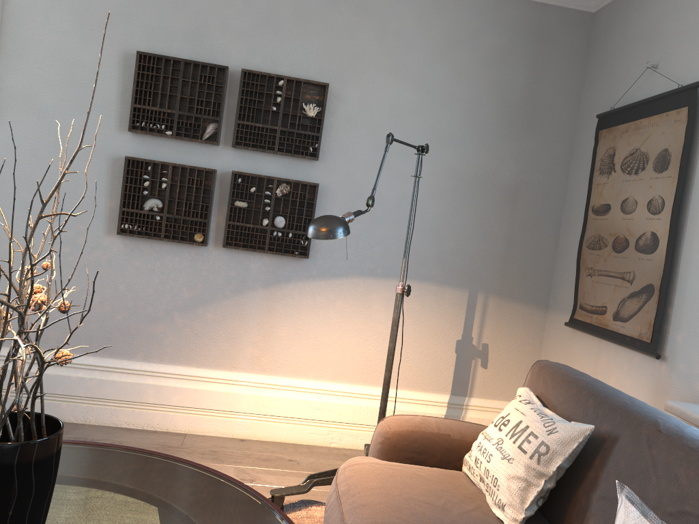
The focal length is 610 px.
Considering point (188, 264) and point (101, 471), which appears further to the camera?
point (188, 264)

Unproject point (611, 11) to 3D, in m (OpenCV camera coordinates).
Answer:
(1.42, -1.34, 3.29)

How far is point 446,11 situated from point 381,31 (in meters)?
0.39

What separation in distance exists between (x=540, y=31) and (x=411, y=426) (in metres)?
2.42

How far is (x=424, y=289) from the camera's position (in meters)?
3.45

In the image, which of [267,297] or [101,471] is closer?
[101,471]

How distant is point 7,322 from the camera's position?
1122mm

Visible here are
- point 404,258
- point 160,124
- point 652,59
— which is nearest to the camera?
point 404,258

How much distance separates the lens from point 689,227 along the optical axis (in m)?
2.44

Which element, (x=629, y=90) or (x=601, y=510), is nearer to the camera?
(x=601, y=510)

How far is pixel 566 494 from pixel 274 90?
241 centimetres

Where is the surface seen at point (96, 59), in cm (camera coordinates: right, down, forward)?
(-132, -104, 317)

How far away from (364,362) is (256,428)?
0.70 meters

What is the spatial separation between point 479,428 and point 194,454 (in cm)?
150

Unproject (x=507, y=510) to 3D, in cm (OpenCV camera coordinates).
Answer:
(46, 74, 177)

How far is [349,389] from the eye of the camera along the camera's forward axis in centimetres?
342

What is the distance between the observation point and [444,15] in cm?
337

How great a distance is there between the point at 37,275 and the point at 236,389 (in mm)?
2306

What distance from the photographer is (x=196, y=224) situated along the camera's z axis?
3.27 m

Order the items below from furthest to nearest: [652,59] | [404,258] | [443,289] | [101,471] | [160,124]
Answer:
[443,289], [160,124], [652,59], [404,258], [101,471]

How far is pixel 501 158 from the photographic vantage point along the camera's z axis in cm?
346

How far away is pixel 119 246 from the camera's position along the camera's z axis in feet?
10.6

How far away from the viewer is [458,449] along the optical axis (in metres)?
2.20
